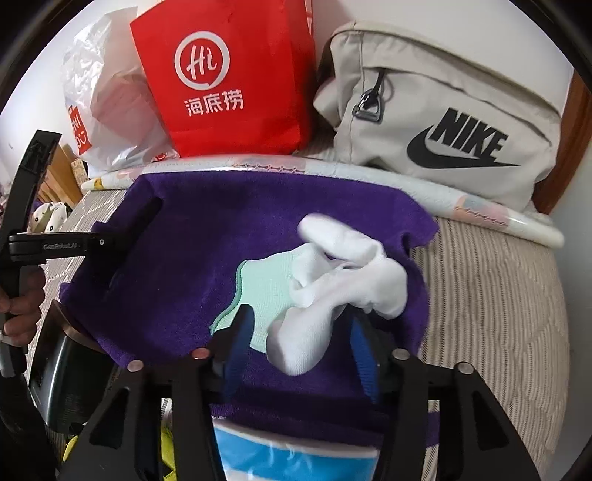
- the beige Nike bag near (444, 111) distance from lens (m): 0.160
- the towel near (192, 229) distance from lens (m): 0.227
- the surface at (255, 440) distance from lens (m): 0.078
